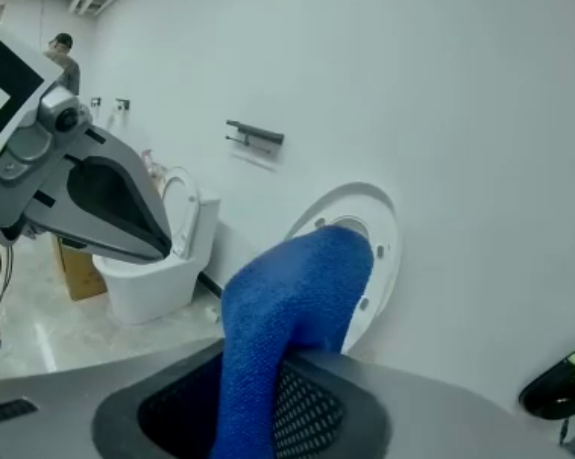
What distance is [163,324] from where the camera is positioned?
111.5cm

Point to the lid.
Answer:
(373, 241)

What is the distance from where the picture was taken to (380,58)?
0.753m

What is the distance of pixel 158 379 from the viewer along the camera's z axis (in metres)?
0.059

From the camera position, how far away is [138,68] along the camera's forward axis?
5.330 ft

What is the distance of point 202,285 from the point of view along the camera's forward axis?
1531 millimetres

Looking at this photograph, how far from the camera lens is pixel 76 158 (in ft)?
0.378

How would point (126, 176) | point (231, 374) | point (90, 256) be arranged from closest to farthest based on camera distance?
point (231, 374) → point (126, 176) → point (90, 256)

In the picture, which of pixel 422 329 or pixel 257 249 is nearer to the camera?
pixel 422 329

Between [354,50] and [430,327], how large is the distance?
1.139 m

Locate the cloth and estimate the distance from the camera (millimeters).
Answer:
(275, 329), 79 millimeters

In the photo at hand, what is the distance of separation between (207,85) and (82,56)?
361.3 cm

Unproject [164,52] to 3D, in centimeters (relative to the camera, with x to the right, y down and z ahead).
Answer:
(-92.8, -144.0, 138.6)

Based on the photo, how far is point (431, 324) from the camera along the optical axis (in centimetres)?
82.1

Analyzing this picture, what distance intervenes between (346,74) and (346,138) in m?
0.267

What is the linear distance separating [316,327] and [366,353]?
3.600 ft

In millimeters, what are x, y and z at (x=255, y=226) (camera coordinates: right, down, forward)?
(-168, -16, 1206)

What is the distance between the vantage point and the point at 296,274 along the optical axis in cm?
9.4

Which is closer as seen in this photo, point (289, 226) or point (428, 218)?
point (428, 218)
